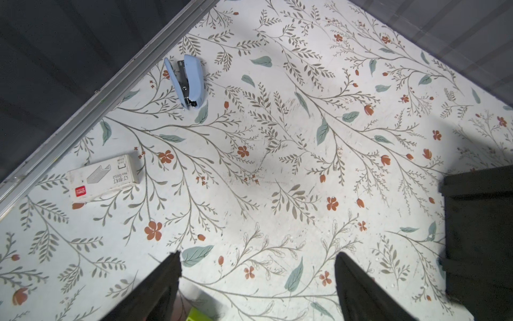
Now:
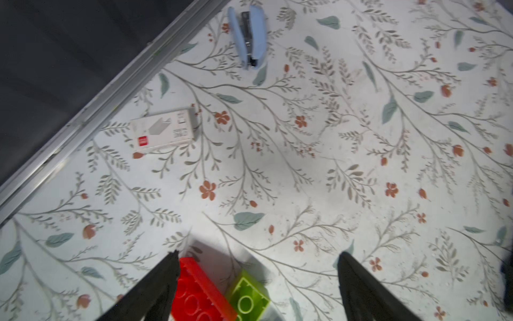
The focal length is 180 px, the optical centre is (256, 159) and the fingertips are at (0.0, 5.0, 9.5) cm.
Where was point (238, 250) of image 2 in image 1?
[188, 288]
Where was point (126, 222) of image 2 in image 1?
[64, 279]
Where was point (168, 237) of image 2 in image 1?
[112, 287]
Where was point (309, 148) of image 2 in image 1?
[253, 175]
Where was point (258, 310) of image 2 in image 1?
out of view
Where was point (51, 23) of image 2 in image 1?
out of view
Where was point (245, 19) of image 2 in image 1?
[181, 66]
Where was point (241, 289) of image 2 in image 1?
out of view
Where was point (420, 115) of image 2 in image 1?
[349, 133]
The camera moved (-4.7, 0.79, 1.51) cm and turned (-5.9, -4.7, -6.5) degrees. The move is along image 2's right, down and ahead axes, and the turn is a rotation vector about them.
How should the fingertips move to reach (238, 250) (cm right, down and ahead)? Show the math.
In image 1: (188, 288)
Lens distortion: small
With the camera's turn undone = (188, 288) rotated by (5.9, 4.7, 6.5) degrees = (196, 252)
Disparity in x = 196 - 238 = -42 px
Pixels from centre = 196 - 256 = -60 px
Depth = (focal length * move right - pixels from centre * move ahead) / disparity = (180 * (-4.7) - (-60) * 1.51) / (-42) = (-846 - (-90.6)) / (-42) = -755.4 / (-42) = 18.0 cm
Right of the camera ~ -1.8 cm
Down from the camera ~ 8.5 cm
From the fingertips = (right, down, depth) - fingertips = (-1.8, 8.5, 18.0) - (0.0, 5.0, 9.5) = (-1.8, 3.5, 8.5) cm
Would the fingertips close on that exact spot? no
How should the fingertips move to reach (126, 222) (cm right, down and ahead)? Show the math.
In image 1: (64, 279)
Lens distortion: small
With the camera's turn undone = (64, 279) rotated by (5.9, 4.7, 6.5) degrees = (92, 228)
Disparity in x = 92 - 126 = -34 px
Pixels from centre = 92 - 256 = -164 px
Depth = (focal length * move right - pixels from centre * move ahead) / disparity = (180 * (-4.7) - (-164) * 1.51) / (-34) = (-846 - (-247.64)) / (-34) = -598.36 / (-34) = 17.6 cm
Right of the camera ~ -12.7 cm
Down from the camera ~ 5.8 cm
From the fingertips = (right, down, depth) - fingertips = (-12.7, 5.8, 17.6) - (0.0, 5.0, 9.5) = (-12.7, 0.8, 8.1) cm
Would the fingertips close on that exact spot? no
